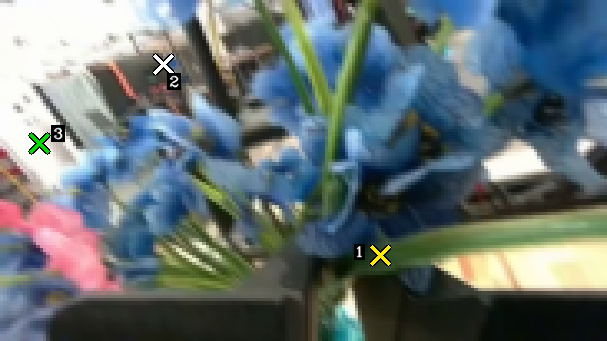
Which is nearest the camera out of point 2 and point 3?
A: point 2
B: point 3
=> A
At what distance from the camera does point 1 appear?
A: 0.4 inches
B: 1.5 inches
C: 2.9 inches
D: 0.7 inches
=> C
